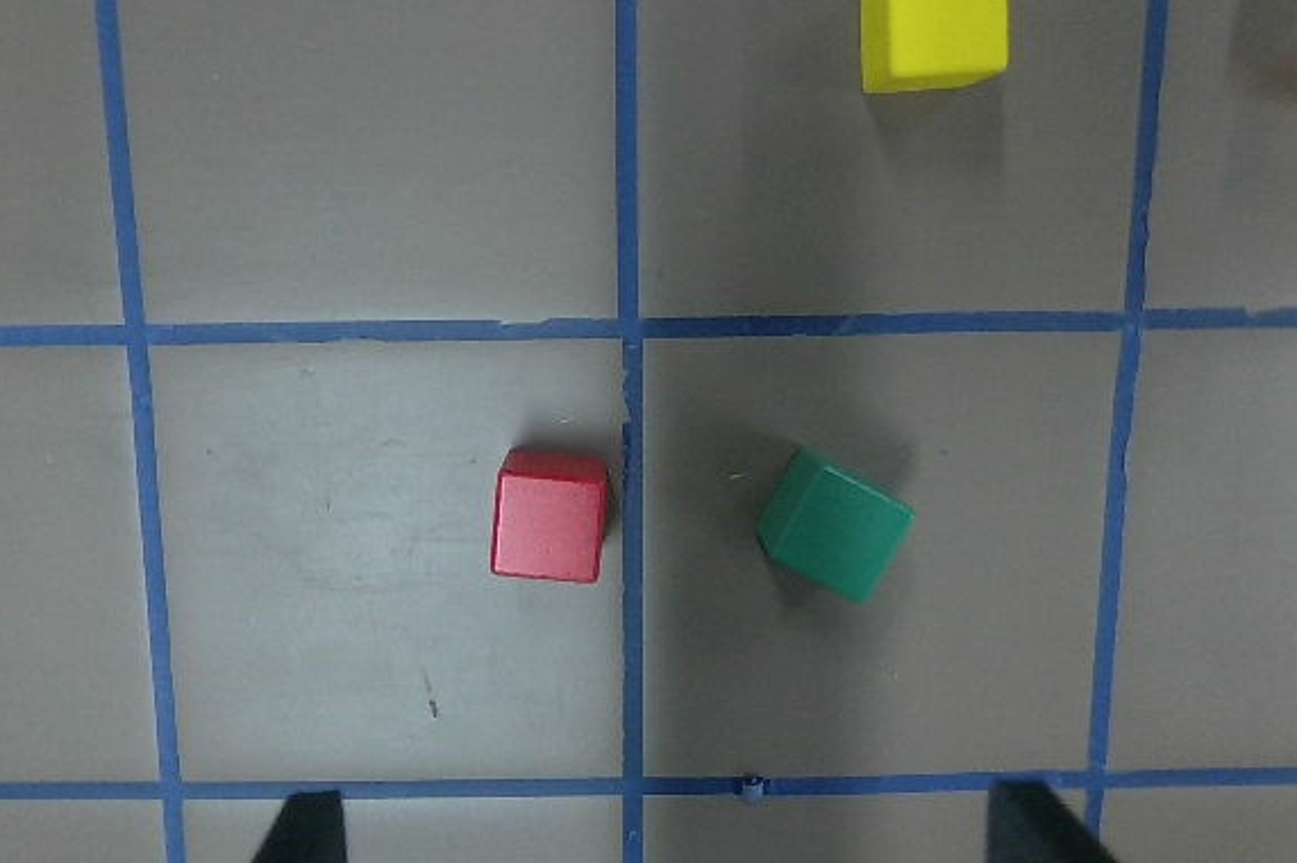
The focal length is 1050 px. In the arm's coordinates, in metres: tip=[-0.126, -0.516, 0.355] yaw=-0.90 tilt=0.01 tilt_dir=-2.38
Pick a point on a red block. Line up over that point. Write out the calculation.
Red block: pixel (553, 496)
Where the gripper would land: (606, 460)
Error right in the image ≈ -0.026 m
Error up in the image ≈ -0.009 m
Image right, in the arm's axes = (cos(yaw), sin(yaw)) = (cos(-0.90), sin(-0.90)) = (0.622, -0.783)
Image up, in the arm's axes = (-sin(yaw), cos(yaw)) = (0.783, 0.622)
Move = error right · image right + error up · image up = -0.026 · (0.622, -0.783) + (-0.009) · (0.783, 0.622) = (-0.023, 0.015) m
Goal = tip + move = (-0.126, -0.516) + (-0.023, 0.015) = (-0.149, -0.501) m
Length of the move = √((-0.023)² + 0.015²) = 0.027 m
Lined up to begin with (within 0.02 m)? 0.027 ≥ 0.02, so no
